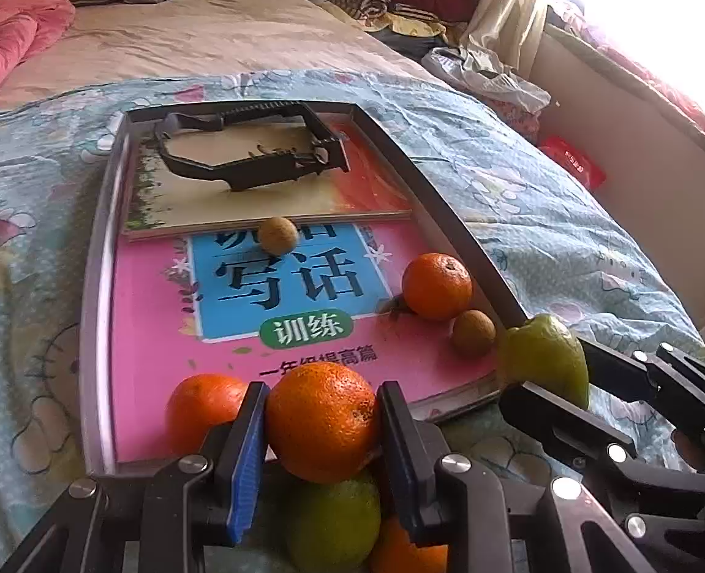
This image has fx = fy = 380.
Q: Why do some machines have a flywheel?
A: A flywheel stores rotational energy and helps keep the machine's speed steady.
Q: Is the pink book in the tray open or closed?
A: Closed
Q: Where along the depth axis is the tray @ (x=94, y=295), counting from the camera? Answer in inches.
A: around 6.1 inches
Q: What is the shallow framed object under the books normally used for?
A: Holding or carrying things
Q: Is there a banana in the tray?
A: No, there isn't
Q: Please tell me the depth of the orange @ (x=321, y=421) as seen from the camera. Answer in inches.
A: around 3.9 inches
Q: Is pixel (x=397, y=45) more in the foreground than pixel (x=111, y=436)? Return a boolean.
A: false
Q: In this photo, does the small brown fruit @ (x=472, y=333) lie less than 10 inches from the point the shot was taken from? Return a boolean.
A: true
